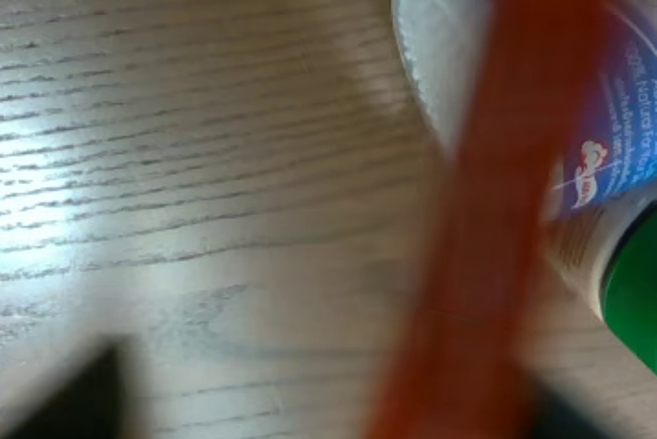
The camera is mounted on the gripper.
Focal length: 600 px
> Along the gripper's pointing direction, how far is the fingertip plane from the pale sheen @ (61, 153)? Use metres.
Still 0.096 m.
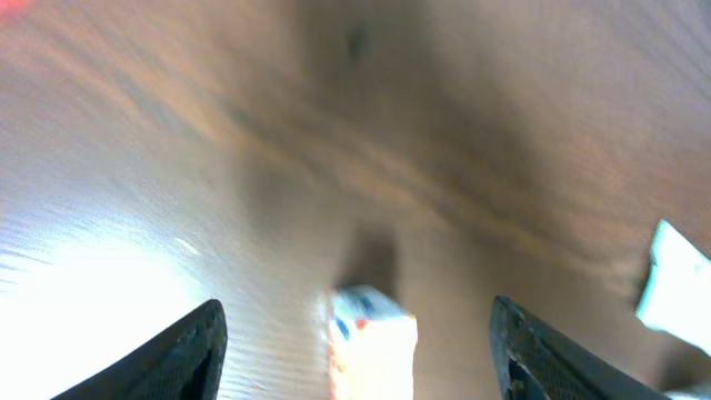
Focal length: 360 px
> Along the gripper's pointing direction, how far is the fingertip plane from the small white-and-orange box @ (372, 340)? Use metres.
Still 0.046 m.
